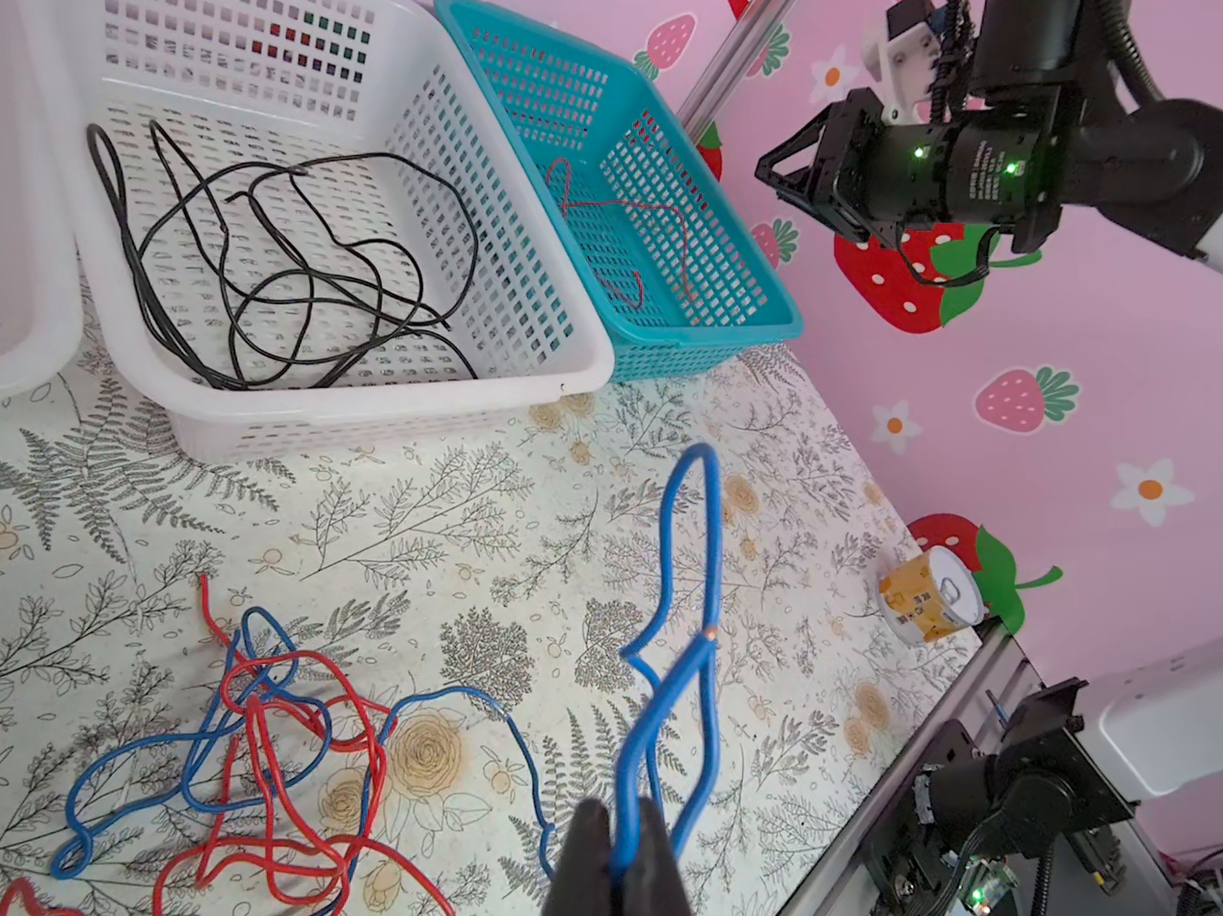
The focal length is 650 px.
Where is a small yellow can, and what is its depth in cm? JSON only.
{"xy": [931, 591], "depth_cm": 59.5}
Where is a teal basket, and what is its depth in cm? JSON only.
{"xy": [591, 122], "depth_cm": 70.8}
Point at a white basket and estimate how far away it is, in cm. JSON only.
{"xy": [186, 30], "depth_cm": 43.1}
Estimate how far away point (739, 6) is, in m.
0.803
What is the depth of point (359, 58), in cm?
50.0
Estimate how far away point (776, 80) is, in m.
0.829
